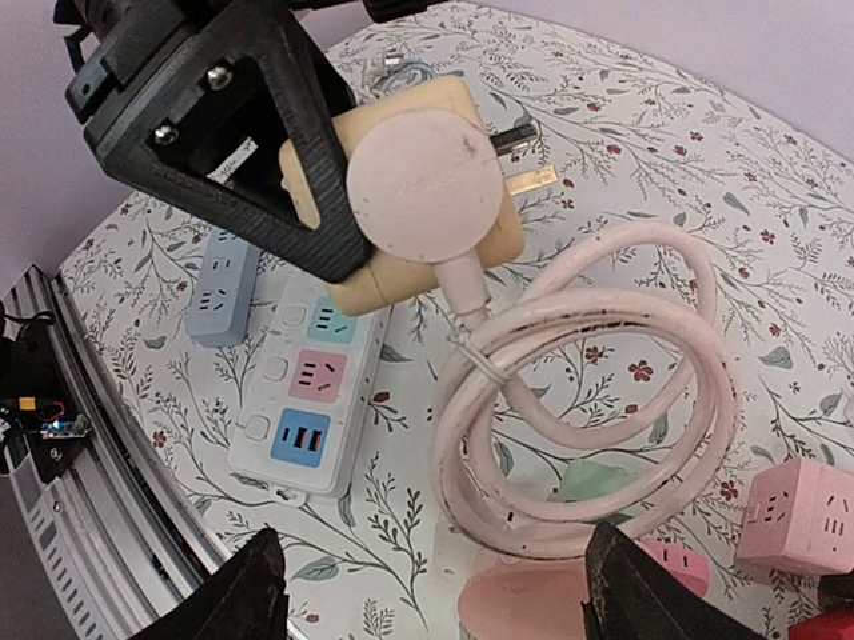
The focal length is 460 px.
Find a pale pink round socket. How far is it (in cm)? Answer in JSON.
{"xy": [424, 179], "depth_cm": 9.8}
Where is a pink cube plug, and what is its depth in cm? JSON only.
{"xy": [798, 514], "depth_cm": 17.4}
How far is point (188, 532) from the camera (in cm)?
27.1
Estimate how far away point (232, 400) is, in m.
0.32
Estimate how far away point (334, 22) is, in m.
0.60
